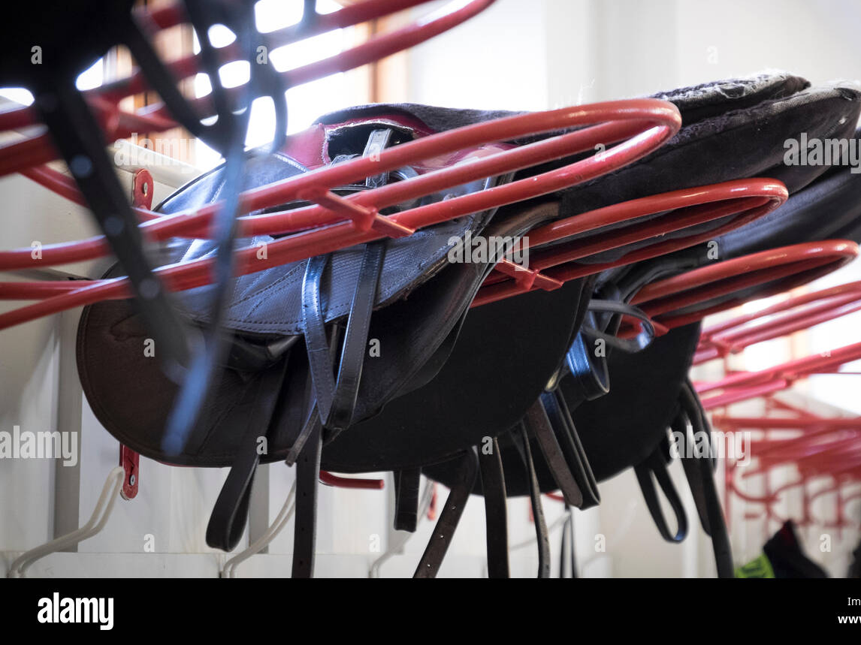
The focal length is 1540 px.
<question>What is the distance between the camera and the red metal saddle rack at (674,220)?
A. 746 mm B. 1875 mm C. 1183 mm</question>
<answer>C.</answer>
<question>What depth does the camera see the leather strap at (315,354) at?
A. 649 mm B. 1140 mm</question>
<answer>B.</answer>
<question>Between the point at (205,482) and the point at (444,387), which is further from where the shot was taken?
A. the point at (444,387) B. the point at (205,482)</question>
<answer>B.</answer>
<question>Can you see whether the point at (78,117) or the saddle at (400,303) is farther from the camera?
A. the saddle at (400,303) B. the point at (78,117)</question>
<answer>A.</answer>
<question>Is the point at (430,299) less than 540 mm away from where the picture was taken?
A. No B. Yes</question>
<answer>A.</answer>
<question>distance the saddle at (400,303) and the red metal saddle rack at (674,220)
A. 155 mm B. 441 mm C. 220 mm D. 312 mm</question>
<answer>C.</answer>
